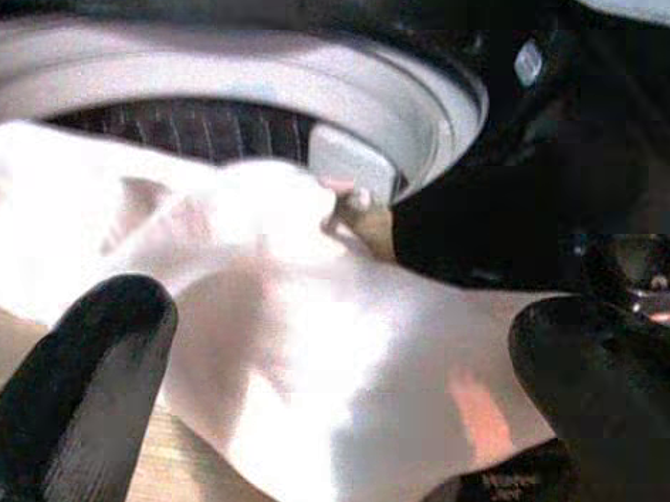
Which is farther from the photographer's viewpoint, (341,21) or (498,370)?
(341,21)

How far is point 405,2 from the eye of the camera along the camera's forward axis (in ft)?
1.53

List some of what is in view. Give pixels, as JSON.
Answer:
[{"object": "grey drum ring", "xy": [210, 60]}]

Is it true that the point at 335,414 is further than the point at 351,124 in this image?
No

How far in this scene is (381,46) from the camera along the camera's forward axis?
0.50 metres

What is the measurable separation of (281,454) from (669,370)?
6.9 cm

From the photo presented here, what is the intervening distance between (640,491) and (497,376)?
3.9 centimetres

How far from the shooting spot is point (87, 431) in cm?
6.6

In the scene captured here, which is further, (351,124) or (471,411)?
(351,124)

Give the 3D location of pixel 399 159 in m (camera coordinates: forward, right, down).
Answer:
(0.533, 0.059, -0.084)

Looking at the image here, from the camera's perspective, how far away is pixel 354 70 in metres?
0.53

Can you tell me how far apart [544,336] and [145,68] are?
54.3 centimetres

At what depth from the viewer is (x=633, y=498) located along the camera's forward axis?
0.07 m

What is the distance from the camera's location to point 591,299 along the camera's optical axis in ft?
0.30

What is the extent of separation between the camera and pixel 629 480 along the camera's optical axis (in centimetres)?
7.5

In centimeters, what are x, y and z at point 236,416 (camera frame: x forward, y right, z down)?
(11.4, -2.0, 3.3)

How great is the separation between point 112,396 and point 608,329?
69 mm

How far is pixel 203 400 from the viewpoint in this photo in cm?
11.8
